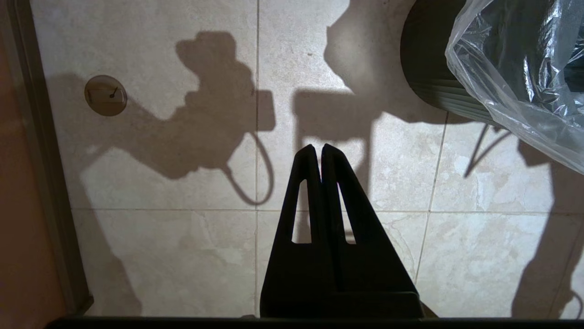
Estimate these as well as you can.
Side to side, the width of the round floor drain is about 5.9 centimetres.
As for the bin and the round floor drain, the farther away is the round floor drain.
